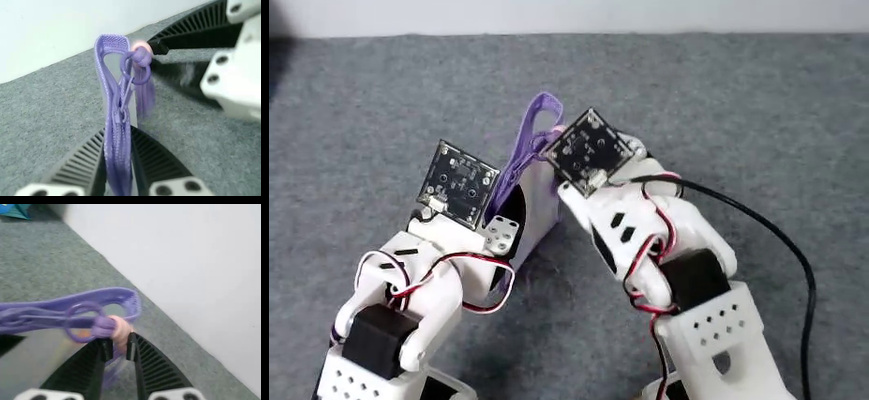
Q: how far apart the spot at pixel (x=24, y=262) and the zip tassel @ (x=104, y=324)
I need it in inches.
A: The 3D distance between the spot at pixel (x=24, y=262) and the zip tassel @ (x=104, y=324) comes to 13.9 inches.
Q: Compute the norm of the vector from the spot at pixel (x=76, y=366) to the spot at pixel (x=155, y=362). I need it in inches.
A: As the crow flies, the spot at pixel (x=76, y=366) to the spot at pixel (x=155, y=362) is 1.6 inches.
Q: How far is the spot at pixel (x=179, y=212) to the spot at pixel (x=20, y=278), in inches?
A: Between the spot at pixel (x=179, y=212) and the spot at pixel (x=20, y=278), the distance is 13.2 inches.
